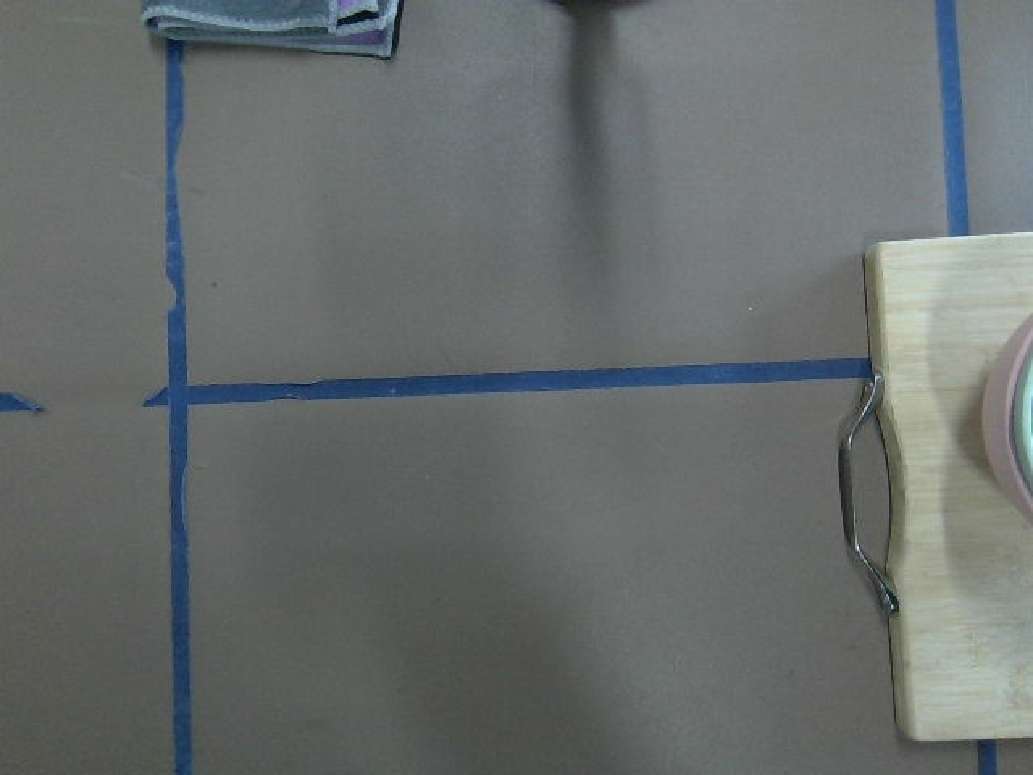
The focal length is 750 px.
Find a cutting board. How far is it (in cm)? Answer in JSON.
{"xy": [948, 299], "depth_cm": 35.8}
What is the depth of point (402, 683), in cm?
38.0
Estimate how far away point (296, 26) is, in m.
0.38
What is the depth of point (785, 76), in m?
0.38
